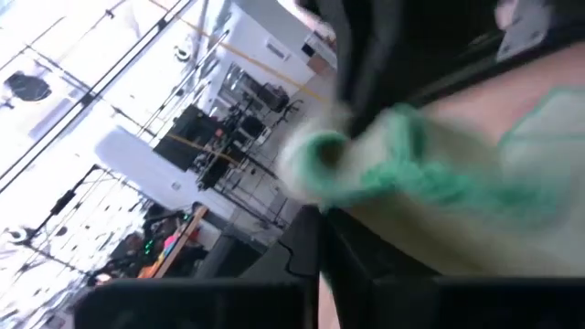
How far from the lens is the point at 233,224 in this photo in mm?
2718

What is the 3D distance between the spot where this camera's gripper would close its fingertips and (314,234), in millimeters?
31

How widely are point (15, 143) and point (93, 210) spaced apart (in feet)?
3.370

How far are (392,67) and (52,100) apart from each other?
4.205 m

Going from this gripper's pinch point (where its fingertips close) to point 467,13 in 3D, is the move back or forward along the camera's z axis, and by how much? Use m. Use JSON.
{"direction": "forward", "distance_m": 0.020}

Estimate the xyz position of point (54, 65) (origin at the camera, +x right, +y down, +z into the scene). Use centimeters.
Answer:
(-266.7, -112.6, 324.4)

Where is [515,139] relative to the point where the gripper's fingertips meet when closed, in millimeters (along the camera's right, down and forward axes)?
(216, -47, 190)

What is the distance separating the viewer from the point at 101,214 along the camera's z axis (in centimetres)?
335.9

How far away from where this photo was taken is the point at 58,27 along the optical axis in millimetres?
3257

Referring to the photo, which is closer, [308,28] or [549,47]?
[549,47]

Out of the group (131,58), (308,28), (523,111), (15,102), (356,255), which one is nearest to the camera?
(356,255)

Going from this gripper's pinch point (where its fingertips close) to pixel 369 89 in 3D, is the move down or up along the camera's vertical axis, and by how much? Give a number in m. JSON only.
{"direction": "up", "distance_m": 0.057}

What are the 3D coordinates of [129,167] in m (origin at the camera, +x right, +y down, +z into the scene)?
(-1.829, 0.010, 3.251)

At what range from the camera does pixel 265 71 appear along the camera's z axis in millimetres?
4384

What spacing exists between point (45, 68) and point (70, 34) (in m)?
0.478

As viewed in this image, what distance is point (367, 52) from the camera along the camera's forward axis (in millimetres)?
157

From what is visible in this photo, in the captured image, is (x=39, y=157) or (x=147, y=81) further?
(x=147, y=81)

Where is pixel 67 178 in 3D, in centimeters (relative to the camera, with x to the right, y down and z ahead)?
(-255.4, 13.3, 328.3)

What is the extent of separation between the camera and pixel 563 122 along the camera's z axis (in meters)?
0.266

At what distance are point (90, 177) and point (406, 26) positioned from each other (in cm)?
400.2

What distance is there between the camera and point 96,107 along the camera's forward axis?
11.336 feet

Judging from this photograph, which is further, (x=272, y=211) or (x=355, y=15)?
(x=272, y=211)

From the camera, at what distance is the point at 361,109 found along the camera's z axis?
0.492ft

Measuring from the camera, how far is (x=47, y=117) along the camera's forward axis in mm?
3226

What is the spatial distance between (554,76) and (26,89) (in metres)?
4.251

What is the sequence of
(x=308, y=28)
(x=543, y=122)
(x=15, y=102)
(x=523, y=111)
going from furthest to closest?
(x=308, y=28), (x=15, y=102), (x=523, y=111), (x=543, y=122)

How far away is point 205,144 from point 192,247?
98.8cm
